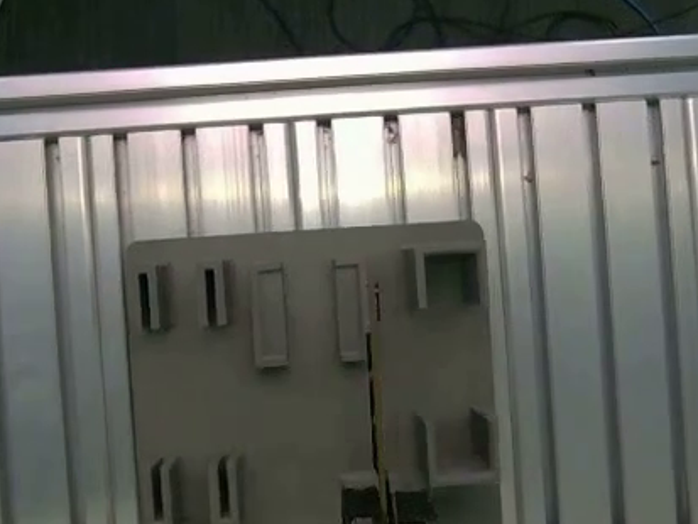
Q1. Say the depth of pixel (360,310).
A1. Somewhere near 37.5 cm.

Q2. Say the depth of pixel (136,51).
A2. Somewhere near 121.1 cm.

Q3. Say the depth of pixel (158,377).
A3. Somewhere near 38.1 cm.

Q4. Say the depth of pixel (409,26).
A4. Somewhere near 123.9 cm.

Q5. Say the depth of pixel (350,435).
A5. Somewhere near 38.4 cm.

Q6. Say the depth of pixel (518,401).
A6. Somewhere near 39.6 cm.

